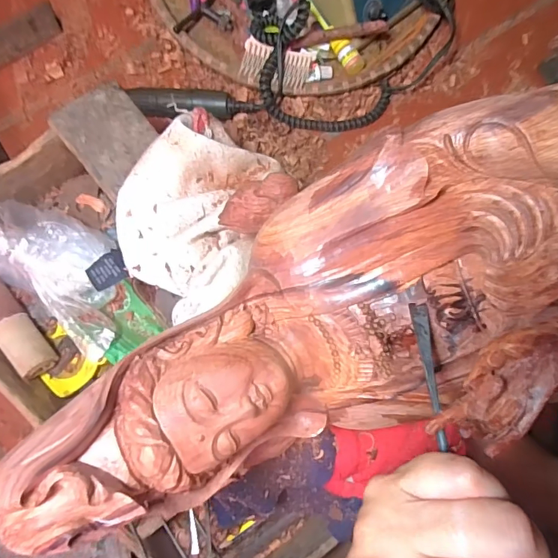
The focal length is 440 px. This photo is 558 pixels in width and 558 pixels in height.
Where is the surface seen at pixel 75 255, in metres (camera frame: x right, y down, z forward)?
(-0.162, -0.017, 0.378)

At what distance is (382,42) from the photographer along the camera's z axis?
0.497 metres

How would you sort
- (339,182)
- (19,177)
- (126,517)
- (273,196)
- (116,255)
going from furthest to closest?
(19,177) > (116,255) > (273,196) > (339,182) > (126,517)

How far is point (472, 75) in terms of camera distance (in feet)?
1.604

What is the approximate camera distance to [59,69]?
506mm

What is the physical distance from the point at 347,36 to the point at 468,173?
0.341 meters

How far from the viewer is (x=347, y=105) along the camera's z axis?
1.608ft

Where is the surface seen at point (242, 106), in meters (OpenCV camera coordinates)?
(-0.034, -0.179, 0.476)

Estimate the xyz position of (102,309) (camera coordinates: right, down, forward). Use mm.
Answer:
(-153, 29, 409)

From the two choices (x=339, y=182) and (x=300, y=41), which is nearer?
(x=339, y=182)

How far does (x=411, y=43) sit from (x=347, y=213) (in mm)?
373

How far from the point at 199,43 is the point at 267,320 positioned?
408mm

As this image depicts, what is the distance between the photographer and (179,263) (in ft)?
1.040

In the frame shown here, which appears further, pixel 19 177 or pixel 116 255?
pixel 19 177

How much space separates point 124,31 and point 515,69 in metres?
0.434

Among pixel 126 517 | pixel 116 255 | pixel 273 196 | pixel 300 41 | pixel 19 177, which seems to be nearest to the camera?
pixel 126 517

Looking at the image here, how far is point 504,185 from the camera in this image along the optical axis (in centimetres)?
19.5

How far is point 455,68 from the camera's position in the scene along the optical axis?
0.491m

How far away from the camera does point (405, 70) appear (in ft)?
1.622

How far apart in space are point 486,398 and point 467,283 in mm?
59

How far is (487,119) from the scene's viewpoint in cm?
18.7

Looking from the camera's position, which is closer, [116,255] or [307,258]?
[307,258]

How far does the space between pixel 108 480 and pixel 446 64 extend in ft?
1.695
